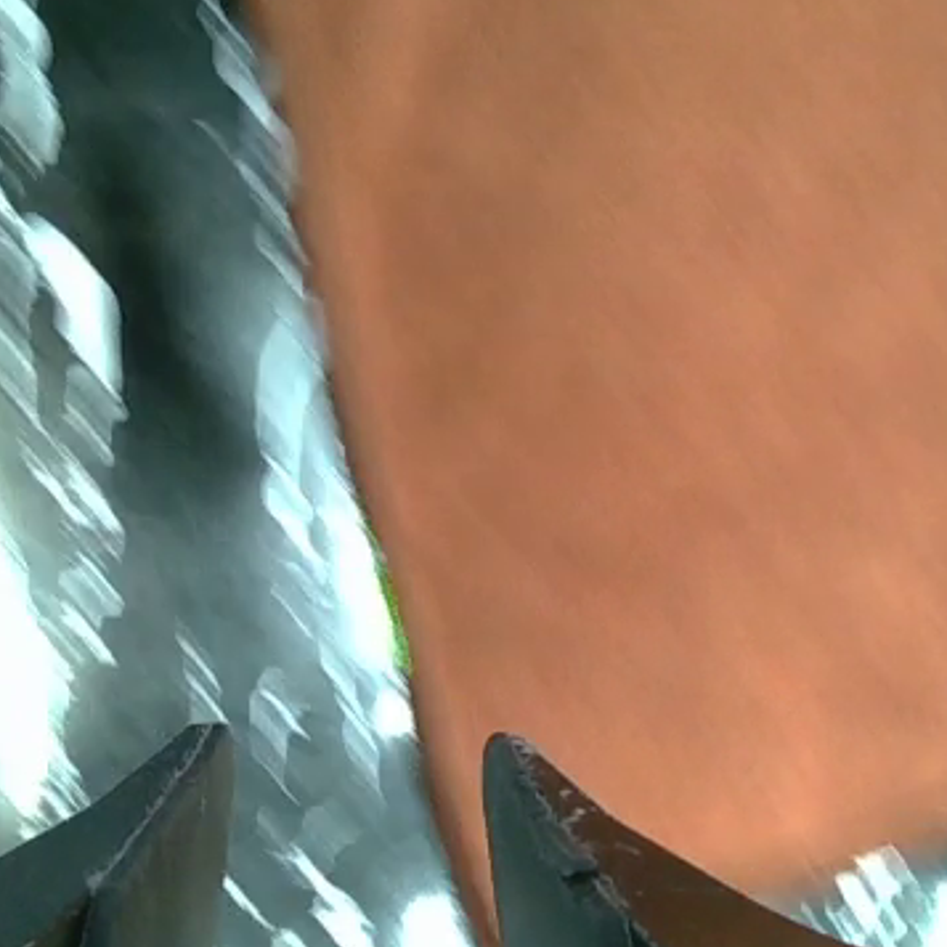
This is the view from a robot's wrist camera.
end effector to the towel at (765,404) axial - 112 millimetres
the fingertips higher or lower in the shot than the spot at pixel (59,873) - higher
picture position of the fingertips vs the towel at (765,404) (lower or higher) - lower
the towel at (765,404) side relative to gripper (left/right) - right
